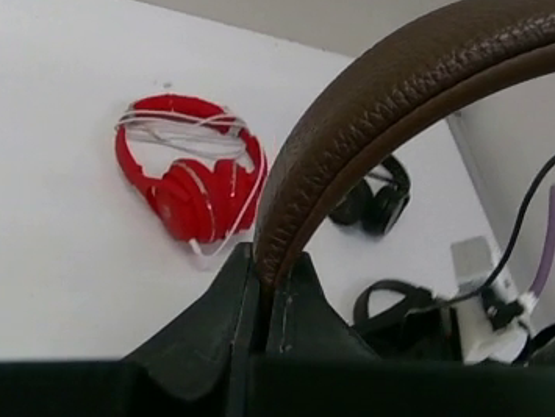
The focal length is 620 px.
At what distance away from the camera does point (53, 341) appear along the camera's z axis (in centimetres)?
54.8

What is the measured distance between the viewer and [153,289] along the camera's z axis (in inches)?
24.46

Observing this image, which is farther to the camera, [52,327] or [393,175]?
[393,175]

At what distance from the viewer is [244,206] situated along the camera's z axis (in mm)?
645

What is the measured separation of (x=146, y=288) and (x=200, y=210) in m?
0.095

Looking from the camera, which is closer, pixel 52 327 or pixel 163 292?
pixel 52 327

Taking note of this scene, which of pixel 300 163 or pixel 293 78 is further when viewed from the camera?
pixel 293 78

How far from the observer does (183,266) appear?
2.141ft

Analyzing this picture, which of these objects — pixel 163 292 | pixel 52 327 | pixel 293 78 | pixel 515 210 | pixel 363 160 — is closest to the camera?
pixel 363 160

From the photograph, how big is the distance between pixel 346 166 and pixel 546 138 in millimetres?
996

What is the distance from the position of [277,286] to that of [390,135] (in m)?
0.034

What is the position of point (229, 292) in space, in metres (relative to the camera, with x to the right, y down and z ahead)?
(-0.008, 0.015, 0.109)

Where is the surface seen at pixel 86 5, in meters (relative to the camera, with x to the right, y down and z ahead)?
(-0.243, -0.259, 0.780)

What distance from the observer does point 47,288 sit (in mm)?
570

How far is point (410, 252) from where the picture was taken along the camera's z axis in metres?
0.839

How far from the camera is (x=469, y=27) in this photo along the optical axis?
4.27 inches

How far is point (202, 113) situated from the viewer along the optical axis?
0.747 metres

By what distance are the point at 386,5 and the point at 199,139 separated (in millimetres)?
390

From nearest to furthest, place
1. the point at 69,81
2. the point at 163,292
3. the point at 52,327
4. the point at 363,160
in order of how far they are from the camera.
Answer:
the point at 363,160 < the point at 52,327 < the point at 163,292 < the point at 69,81

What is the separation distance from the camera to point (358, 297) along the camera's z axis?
733 millimetres

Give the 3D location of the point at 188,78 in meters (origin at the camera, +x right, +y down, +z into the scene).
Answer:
(-0.116, -0.170, 0.801)

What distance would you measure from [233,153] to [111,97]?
159 mm

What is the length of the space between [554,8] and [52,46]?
70.6 centimetres
